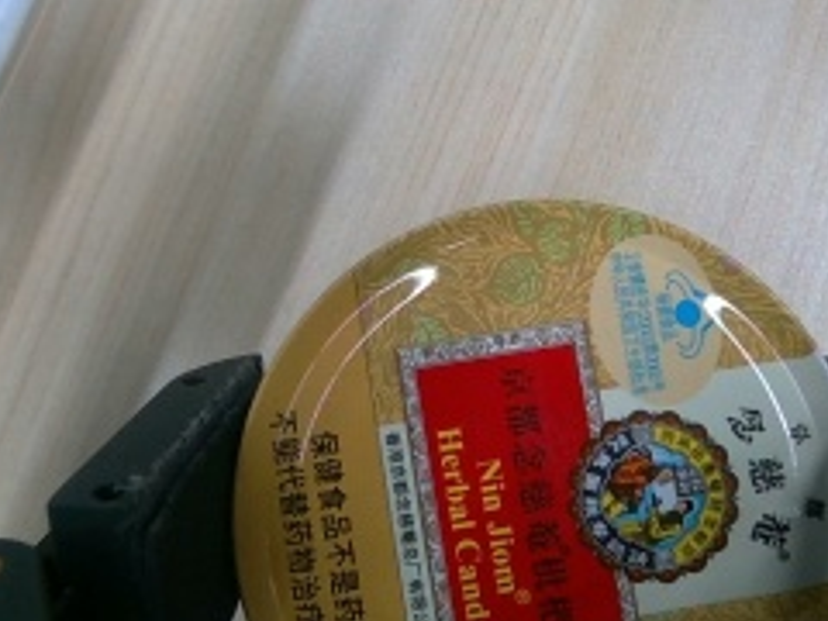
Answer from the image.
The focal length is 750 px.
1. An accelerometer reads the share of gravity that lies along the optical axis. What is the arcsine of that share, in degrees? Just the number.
80
